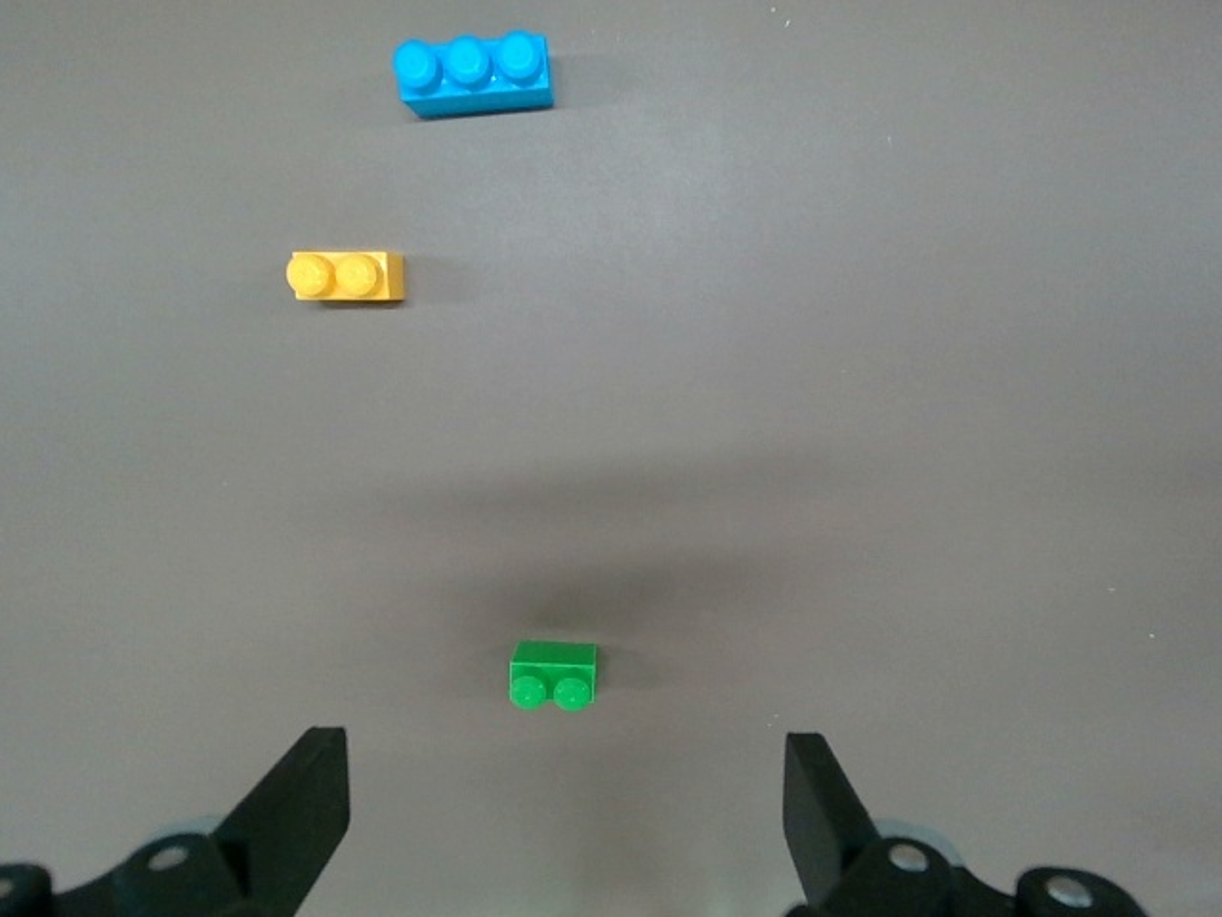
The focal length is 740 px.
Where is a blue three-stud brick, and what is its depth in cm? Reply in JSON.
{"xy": [474, 73], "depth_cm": 44.2}
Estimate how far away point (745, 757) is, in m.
0.60
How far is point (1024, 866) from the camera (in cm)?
62.1
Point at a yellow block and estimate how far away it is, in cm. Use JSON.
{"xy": [348, 279], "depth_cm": 47.4}
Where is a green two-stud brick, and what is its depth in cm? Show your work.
Pixel: (554, 675)
Edges: (508, 674), (596, 677)
Size in pixels = √((596 - 508)² + (677 - 674)²) = 88 px
Real size ≈ 6.4 cm
Distance = focal length × real size / size in pixels = 740 × 6.4 / 88 = 53.8 cm
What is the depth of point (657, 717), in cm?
59.1
